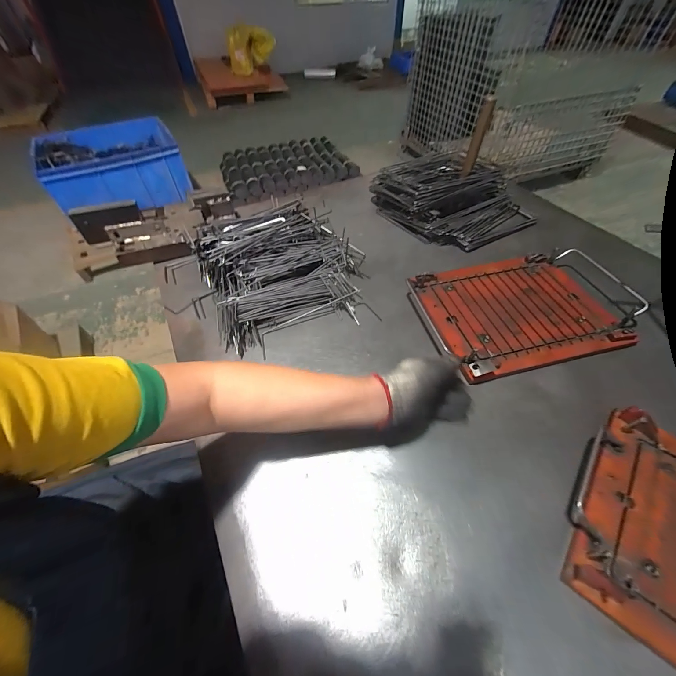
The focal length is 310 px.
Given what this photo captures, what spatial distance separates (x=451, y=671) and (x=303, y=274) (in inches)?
22.15

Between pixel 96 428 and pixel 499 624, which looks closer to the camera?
pixel 96 428

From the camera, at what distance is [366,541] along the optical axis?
13.86 inches

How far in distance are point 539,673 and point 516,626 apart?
33 millimetres

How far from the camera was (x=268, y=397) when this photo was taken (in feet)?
1.057

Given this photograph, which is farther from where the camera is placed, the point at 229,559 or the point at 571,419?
the point at 571,419

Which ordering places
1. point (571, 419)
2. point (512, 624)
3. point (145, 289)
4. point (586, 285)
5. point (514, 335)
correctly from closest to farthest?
point (512, 624), point (571, 419), point (514, 335), point (586, 285), point (145, 289)

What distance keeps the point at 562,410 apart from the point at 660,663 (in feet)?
0.854

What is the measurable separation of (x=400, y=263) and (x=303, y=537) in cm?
53.4

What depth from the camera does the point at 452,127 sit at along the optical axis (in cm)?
228.7

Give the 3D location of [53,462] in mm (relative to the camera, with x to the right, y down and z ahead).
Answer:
(-199, 87, 214)

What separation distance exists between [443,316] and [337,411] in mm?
306

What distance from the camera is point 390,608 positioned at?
0.314 metres

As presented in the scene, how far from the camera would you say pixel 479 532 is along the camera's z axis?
1.148 ft

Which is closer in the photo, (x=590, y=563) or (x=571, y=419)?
(x=590, y=563)

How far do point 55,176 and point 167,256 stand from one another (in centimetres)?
152.0

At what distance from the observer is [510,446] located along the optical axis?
0.415m

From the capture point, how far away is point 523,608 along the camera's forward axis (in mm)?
311

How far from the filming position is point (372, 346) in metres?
0.519

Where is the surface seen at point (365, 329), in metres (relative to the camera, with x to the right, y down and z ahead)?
(0.050, -0.014, 0.545)

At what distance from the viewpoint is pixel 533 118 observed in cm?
192.4

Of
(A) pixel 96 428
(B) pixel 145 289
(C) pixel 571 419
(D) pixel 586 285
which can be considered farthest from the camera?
(B) pixel 145 289

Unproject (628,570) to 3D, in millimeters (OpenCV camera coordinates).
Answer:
(305, 244, 320)
